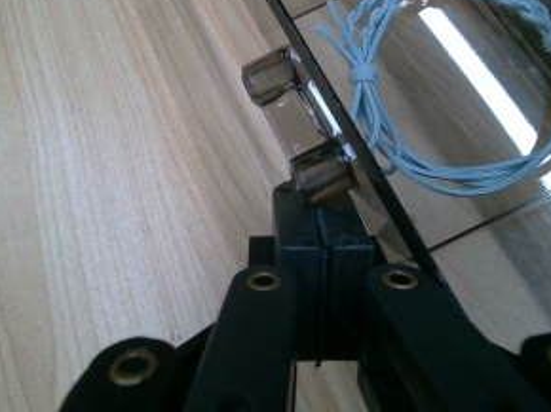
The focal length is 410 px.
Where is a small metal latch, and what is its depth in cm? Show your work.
Pixel: (280, 86)
Opposite edges: (265, 55), (335, 192)
Span in pixels = sqrt((335 - 265)^2 + (192 - 55)^2) = 154 px
Physical span: about 3.0 cm
Depth = focal length * physical span / span in pixels = 410 * 3.0 / 154 = 8.0 cm
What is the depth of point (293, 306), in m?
0.06
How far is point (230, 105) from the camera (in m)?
0.14
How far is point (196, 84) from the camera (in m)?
0.14
